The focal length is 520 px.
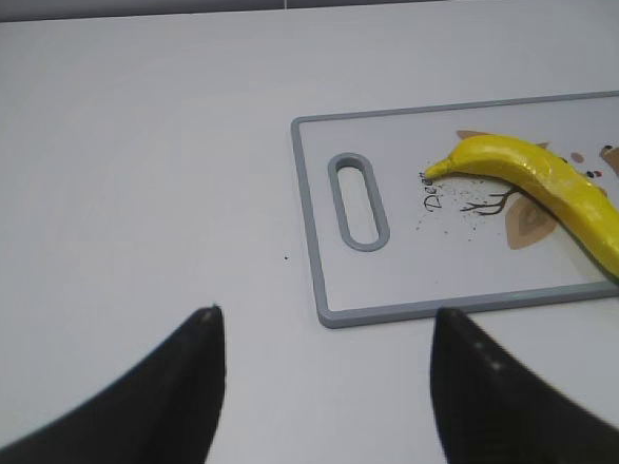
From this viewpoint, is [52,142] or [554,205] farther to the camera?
[52,142]

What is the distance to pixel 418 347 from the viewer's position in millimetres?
363

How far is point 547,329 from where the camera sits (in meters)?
0.37

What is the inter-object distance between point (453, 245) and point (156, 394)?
1.160 ft

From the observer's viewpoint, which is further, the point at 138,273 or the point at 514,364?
the point at 138,273

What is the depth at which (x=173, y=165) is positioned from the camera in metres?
0.47

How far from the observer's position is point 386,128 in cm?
49.4

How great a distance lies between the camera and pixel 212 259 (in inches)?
16.14

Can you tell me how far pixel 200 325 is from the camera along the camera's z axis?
4.22 inches

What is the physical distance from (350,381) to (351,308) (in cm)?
5.2

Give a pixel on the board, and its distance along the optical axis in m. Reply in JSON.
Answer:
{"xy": [327, 287], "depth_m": 0.389}

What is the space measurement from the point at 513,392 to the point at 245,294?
1.046ft

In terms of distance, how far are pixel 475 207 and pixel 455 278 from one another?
75 millimetres

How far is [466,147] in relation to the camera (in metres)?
0.44

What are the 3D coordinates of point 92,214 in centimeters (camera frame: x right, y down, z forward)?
(-18.2, -1.5, 44.0)

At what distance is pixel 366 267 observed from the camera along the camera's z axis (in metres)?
0.40

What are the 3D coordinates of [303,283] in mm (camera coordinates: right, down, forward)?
(-5, 39, 396)

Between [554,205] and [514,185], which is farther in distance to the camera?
[514,185]
